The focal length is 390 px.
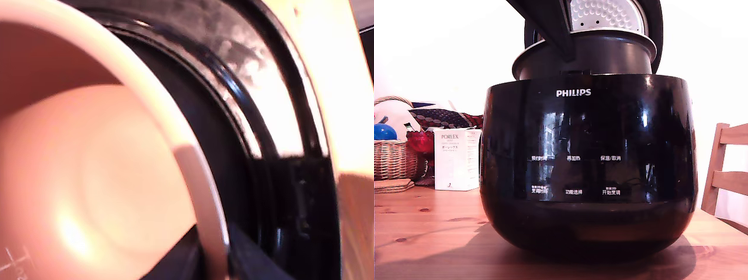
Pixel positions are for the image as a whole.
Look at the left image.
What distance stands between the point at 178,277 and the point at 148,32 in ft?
0.419

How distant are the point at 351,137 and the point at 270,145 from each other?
19.6cm

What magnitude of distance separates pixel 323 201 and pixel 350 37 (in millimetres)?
230

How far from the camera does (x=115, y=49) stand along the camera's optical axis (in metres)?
0.105

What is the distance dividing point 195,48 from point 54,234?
11.3 centimetres

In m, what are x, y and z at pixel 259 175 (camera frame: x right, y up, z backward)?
(0.032, -0.016, -0.172)

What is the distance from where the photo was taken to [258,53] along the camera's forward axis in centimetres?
17.5

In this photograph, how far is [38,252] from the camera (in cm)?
18.8

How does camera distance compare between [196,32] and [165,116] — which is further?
[196,32]

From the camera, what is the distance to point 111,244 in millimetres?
190

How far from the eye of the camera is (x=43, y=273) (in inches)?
7.30

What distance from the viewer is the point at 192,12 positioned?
18.5cm

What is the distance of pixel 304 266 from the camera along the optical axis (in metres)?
0.164

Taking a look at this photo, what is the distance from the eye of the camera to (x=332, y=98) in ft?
1.119

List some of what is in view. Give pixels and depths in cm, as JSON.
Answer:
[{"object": "pot", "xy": [67, 172], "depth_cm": 19.0}]

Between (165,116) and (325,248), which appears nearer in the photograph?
(165,116)

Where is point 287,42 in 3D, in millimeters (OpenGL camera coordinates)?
(44, 43, -169)
